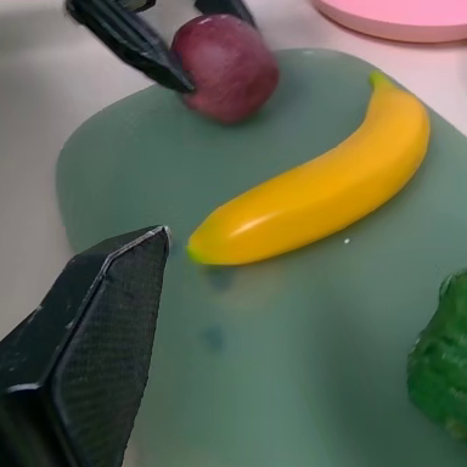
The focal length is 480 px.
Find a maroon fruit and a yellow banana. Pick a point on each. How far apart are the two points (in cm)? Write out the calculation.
Maroon fruit: pixel (228, 60), depth ~ 24.2 cm
Yellow banana: pixel (311, 201), depth ~ 20.4 cm
Offset across the image ~ 8.2 cm
Depth offset = 24.2 - 20.4 = 3.8 cm
Distance = sqrt(offset across the image**2 + depth offset**2) = sqrt(8.2**2 + 3.8**2) = 9.0 cm
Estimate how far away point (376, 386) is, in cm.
17.7
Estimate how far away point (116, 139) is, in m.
0.278
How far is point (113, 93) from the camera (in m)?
0.313
